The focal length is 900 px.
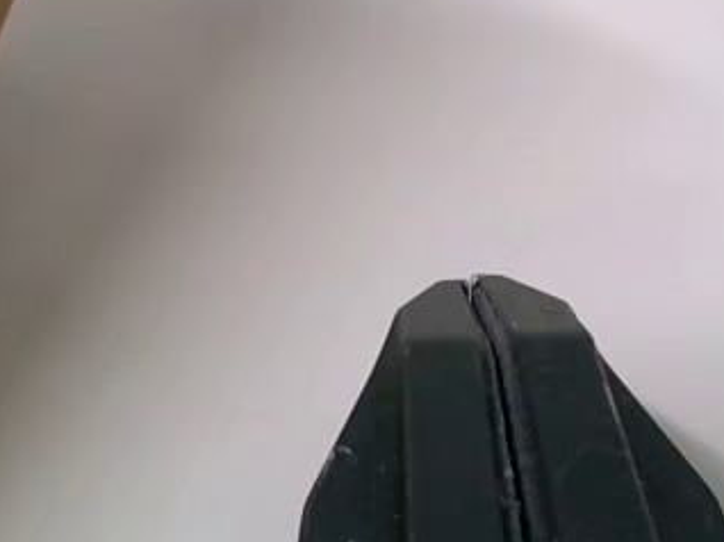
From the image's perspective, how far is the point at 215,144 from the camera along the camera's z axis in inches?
5.48

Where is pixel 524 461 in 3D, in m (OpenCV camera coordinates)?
(0.012, 0.014, 0.065)

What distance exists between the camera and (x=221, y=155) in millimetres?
138

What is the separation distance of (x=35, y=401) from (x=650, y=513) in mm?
89

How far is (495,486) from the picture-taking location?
0.210 ft

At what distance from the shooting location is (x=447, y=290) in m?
0.086

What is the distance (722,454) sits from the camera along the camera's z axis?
10.4cm

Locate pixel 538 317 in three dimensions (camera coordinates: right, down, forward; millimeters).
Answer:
(15, 4, 77)

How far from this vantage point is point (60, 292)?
130mm

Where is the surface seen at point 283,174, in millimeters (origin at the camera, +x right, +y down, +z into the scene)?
(-12, -15, 136)

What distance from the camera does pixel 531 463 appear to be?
0.213 ft

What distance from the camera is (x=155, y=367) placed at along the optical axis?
124 millimetres

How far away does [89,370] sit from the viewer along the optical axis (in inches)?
4.91
